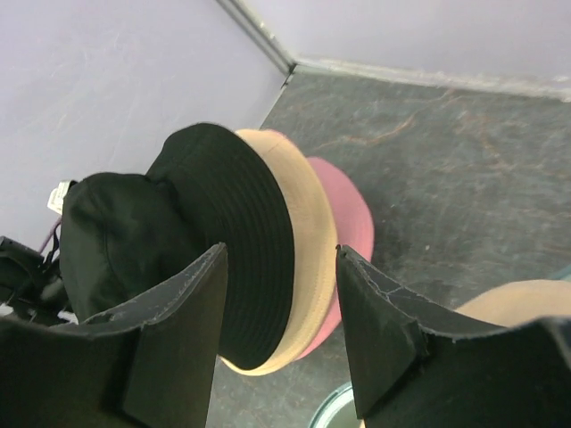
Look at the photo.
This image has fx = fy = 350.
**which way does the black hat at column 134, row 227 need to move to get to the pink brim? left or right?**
right

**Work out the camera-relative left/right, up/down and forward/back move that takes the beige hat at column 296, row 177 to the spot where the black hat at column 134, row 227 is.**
left: 4.7 in, down: 1.8 in, back: 3.6 in

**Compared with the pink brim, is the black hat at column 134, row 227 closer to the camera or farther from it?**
closer

